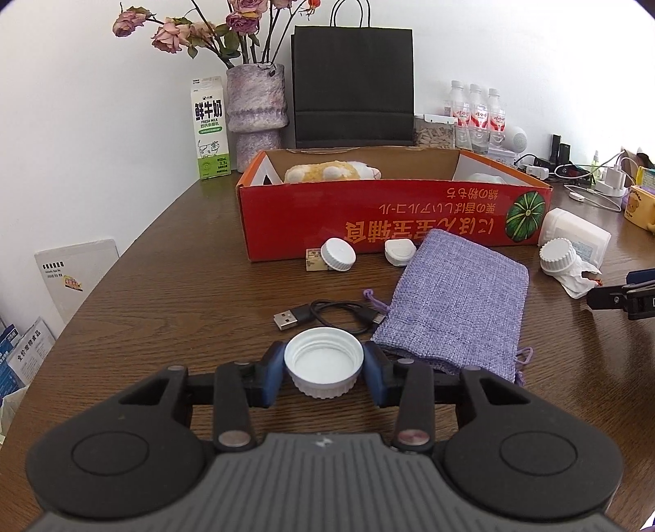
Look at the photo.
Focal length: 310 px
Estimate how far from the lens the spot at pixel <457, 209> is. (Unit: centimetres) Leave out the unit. 26.3
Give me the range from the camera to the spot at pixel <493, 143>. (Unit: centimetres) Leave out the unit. 68.6
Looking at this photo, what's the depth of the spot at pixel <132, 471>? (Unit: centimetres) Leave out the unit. 4.1
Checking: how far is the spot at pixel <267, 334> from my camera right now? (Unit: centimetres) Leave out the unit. 19.5
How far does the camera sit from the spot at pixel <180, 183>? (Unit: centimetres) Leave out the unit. 71.4
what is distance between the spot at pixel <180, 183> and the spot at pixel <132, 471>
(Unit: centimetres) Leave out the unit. 80.3
